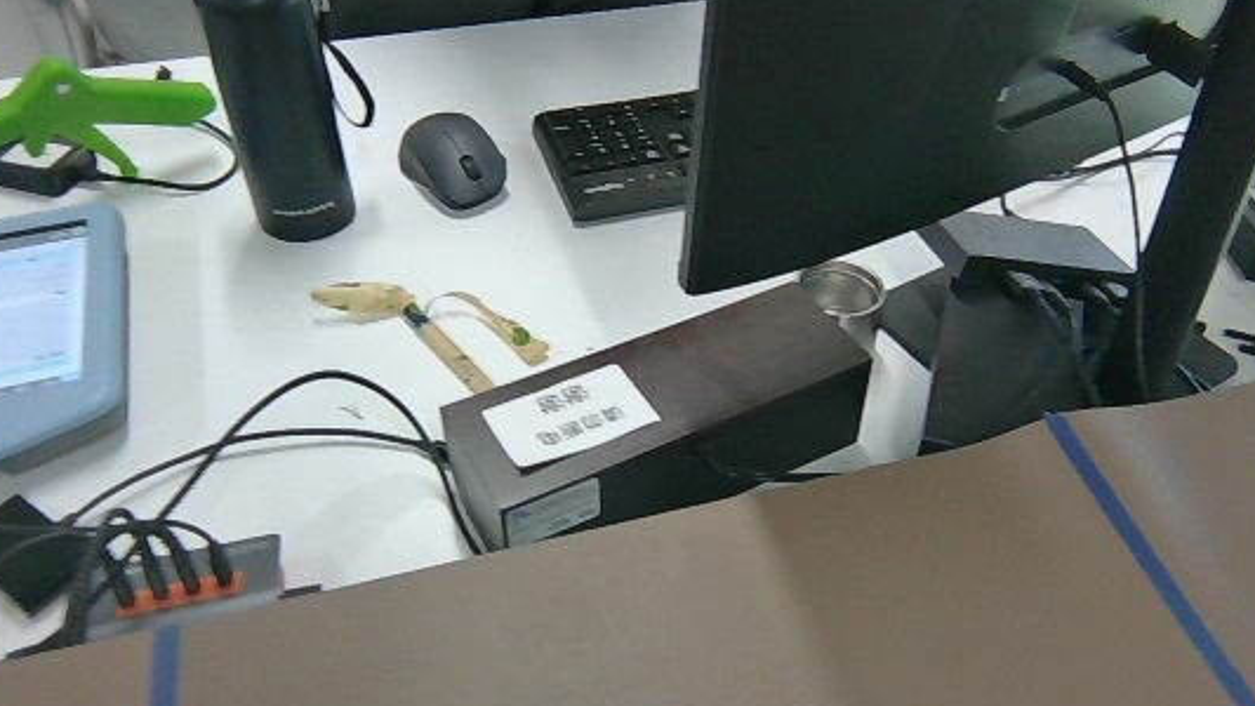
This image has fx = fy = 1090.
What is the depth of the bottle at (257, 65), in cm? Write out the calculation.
True size ≈ 6.8 cm
Edge pixels: (218, 77), (322, 48)
Size in the image = sqrt((322 - 218)^2 + (77 - 48)^2) = 108 px
Distance from the camera = focal length * true size / size in the image = 1090 * 6.8 / 108 = 68.6 cm
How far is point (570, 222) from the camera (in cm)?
80.8
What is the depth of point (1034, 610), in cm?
44.7
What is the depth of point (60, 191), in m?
0.810
